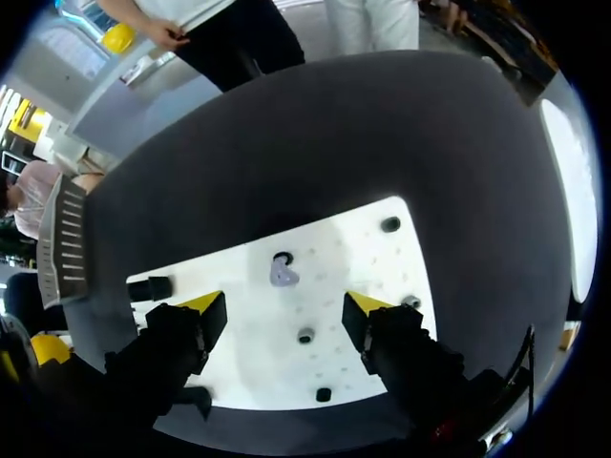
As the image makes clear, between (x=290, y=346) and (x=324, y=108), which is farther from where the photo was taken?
(x=324, y=108)

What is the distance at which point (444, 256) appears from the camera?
0.409 ft

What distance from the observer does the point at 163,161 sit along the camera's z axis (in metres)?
0.194

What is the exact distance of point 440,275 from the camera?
12.3 cm

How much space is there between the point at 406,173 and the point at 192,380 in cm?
28.0

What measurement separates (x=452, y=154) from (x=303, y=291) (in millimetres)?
178

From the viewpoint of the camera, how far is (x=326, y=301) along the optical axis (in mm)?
132

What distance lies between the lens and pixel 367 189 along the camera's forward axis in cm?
14.6

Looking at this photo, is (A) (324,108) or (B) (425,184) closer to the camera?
(B) (425,184)

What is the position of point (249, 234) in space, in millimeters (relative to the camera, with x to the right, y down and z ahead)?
(-35, 9, 158)

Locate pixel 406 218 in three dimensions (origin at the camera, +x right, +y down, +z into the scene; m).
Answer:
(0.082, -0.004, 0.132)

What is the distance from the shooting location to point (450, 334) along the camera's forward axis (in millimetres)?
111

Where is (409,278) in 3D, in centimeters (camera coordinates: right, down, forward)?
(8.2, 3.9, 12.3)

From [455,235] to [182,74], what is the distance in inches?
78.54

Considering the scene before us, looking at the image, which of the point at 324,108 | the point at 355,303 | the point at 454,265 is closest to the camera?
the point at 355,303

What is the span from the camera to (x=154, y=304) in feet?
0.523

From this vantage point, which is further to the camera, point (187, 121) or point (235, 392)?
point (187, 121)

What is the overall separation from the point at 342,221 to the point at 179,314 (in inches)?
4.59

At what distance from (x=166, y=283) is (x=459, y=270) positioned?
0.255 meters

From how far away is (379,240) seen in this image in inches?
5.22

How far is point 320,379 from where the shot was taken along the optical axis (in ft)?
0.400

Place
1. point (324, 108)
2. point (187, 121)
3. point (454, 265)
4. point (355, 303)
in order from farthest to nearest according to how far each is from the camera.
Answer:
1. point (187, 121)
2. point (324, 108)
3. point (454, 265)
4. point (355, 303)

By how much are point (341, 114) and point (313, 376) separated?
0.223 m
